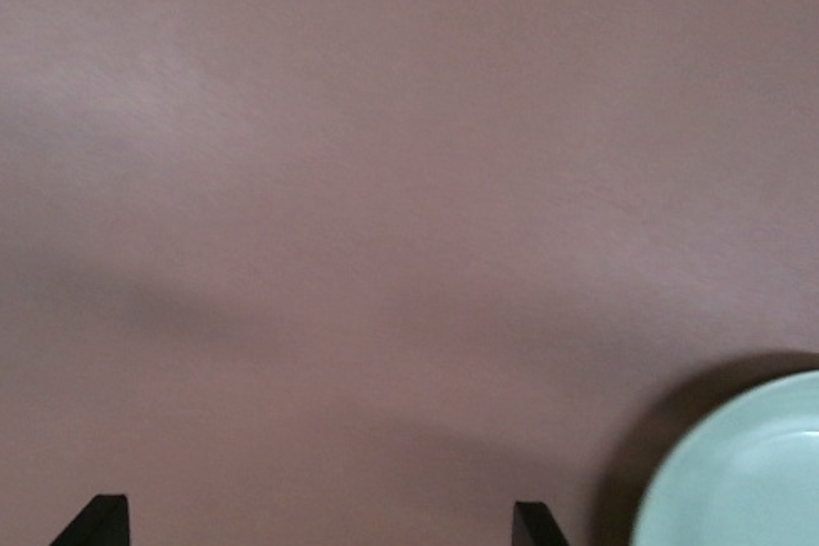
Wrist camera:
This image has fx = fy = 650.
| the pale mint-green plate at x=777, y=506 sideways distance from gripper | 22.7 centimetres right |
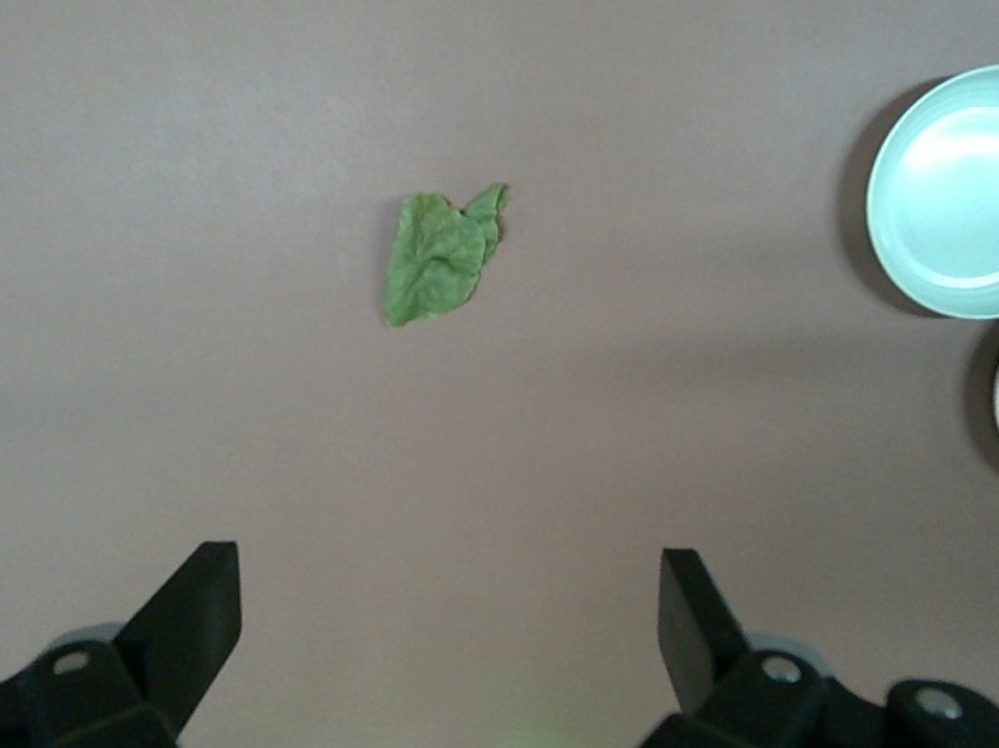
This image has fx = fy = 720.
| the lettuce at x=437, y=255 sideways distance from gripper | 3.8 centimetres left |
